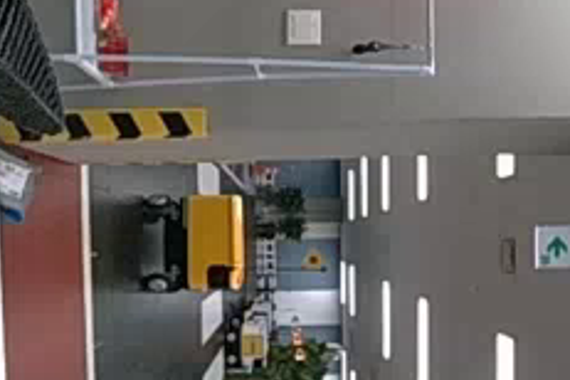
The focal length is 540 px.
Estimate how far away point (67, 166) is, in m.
2.703
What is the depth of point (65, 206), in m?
2.676
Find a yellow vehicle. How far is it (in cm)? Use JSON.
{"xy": [203, 220], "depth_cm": 402.4}
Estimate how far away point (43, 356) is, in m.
2.408
